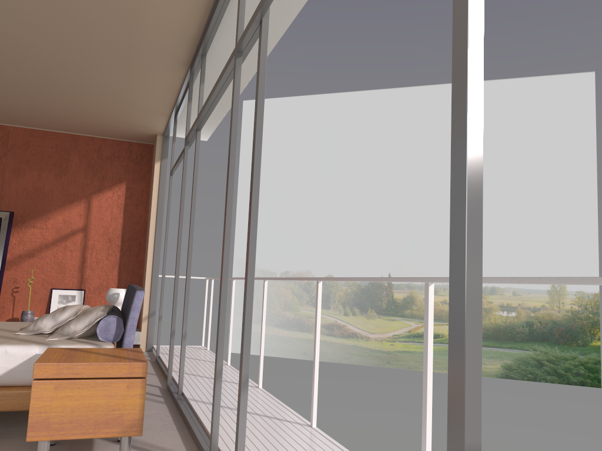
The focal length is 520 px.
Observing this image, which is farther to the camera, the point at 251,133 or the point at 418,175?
the point at 251,133

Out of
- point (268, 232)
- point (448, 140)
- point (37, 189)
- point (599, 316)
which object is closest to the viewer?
point (37, 189)

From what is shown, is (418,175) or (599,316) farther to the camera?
(418,175)

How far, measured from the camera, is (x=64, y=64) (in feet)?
17.5

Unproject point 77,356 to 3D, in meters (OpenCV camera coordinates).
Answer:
(-1.27, 0.74, 2.95)

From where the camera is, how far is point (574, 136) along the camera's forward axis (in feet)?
70.3

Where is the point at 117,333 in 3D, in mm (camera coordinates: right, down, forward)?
(-1288, 756, 3654)

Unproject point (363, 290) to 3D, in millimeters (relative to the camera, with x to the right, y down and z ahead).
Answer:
(2823, 2929, 23510)

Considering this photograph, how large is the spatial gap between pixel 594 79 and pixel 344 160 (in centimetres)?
1090

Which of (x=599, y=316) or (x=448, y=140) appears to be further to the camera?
(x=448, y=140)

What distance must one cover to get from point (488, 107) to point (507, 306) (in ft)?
28.2

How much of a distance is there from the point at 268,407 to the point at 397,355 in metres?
19.6

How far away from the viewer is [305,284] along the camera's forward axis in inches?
963

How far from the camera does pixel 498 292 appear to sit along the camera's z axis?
21.6m

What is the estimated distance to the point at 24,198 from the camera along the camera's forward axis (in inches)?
297

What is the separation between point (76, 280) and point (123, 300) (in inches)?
109

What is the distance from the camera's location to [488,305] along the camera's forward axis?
21703mm

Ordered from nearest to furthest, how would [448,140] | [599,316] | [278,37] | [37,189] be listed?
[278,37] < [37,189] < [599,316] < [448,140]

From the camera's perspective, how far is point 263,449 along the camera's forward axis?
2.99 m

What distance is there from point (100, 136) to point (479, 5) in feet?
25.7

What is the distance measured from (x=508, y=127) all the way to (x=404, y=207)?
5.53 m

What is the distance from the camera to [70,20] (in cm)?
440

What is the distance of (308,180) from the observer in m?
25.1
